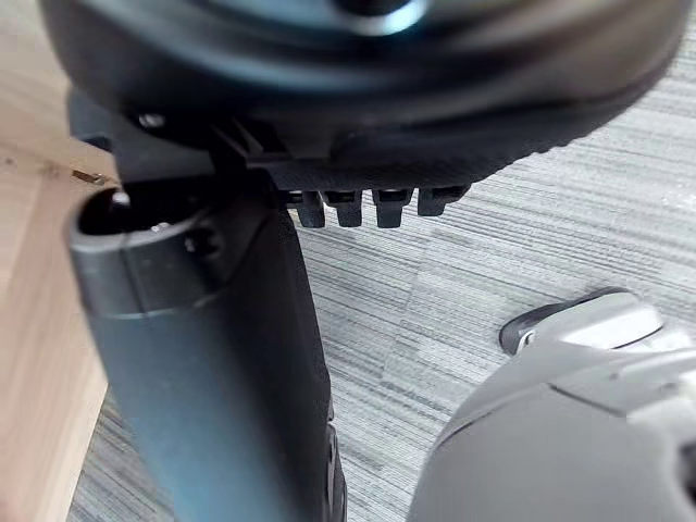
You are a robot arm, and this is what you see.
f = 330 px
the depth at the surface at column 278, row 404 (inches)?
It's roughly 2.4 in from the lens.
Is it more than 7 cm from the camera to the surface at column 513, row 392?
yes
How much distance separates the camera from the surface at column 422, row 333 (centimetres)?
Estimated at 54.4 cm.
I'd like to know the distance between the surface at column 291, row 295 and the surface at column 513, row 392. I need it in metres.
0.115 m or so.
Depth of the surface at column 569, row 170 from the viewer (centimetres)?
Roughly 51.5 cm from the viewpoint.
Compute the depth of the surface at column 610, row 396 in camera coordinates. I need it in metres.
Estimated at 0.114 m.
